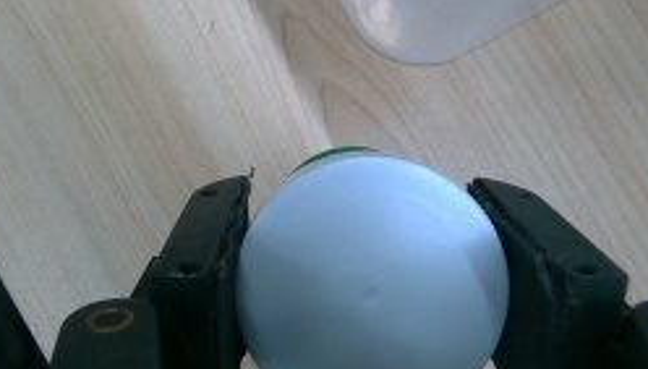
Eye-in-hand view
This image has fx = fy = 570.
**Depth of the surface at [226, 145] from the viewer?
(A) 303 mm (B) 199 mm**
B

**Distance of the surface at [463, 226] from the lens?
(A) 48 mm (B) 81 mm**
B

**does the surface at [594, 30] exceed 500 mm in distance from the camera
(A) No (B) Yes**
A

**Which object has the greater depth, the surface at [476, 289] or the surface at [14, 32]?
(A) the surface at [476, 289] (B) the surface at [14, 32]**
B

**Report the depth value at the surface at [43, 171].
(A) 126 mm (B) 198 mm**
B

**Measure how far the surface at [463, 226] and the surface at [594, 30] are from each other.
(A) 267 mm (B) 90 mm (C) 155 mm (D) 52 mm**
C

